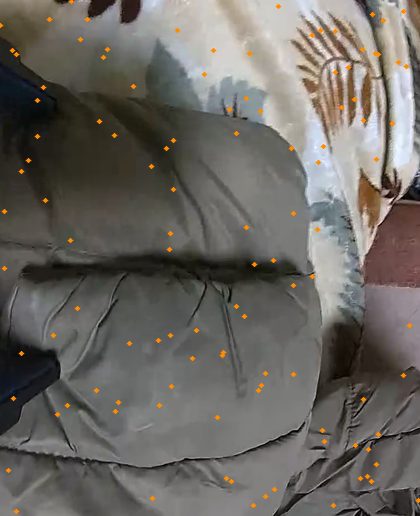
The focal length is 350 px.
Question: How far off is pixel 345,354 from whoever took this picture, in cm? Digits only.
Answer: 29.1

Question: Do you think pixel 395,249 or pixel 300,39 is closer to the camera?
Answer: pixel 300,39

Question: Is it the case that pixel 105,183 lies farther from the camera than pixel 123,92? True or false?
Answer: false

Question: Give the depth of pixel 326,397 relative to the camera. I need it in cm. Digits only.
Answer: 21.6

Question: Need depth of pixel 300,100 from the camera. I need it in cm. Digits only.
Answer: 21.2

